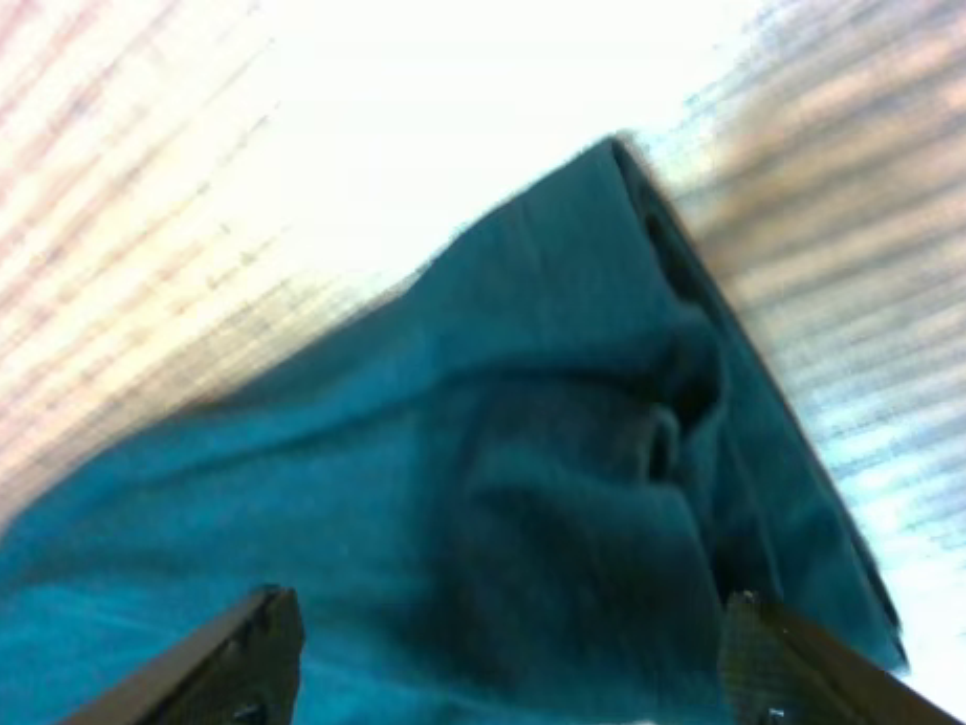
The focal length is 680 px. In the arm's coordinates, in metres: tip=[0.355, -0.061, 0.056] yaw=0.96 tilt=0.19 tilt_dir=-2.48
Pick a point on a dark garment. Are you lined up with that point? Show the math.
Dark garment: pixel (512, 472)
Where the gripper would land: (556, 446)
Error right in the picture ≈ -0.010 m
Error up in the picture ≈ -0.007 m
Picture right, in the arm's axes = (cos(yaw), sin(yaw)) = (cos(0.96), sin(0.96)) = (0.574, 0.819)
Picture up, in the arm's axes = (-sin(yaw), cos(yaw)) = (-0.819, 0.574)
Move = error right × picture right + error up × picture up = -0.010 × (0.574, 0.819) + (-0.007) × (-0.819, 0.574) = (0.000, -0.012) m
Goal = tip + move = (0.355, -0.061) + (0.000, -0.012) = (0.355, -0.073) m
Distance to move = √(0.000² + (-0.012)²) = 0.012 m
Lined up (within 0.02 m)? 0.012 < 0.02, so yes
